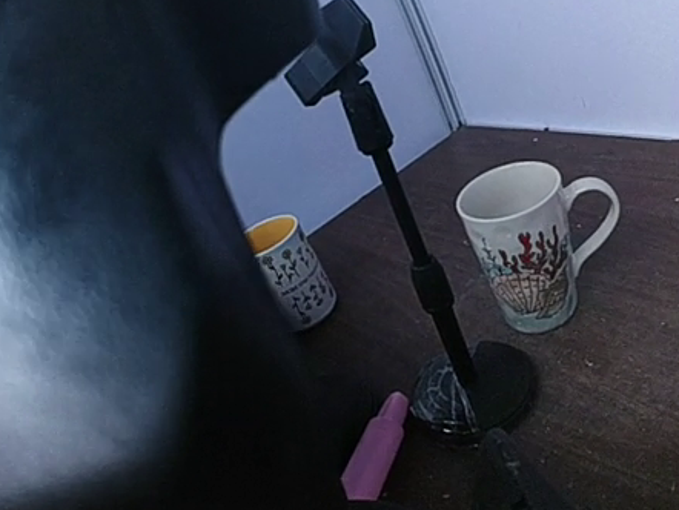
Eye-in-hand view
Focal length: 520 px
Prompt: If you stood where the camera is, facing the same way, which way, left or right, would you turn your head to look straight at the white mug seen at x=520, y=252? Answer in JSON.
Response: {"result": "right"}

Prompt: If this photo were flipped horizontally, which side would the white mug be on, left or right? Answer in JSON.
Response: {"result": "left"}

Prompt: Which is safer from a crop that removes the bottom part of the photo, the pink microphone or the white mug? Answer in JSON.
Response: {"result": "the white mug"}

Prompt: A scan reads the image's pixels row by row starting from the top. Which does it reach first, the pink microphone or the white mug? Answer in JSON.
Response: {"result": "the white mug"}

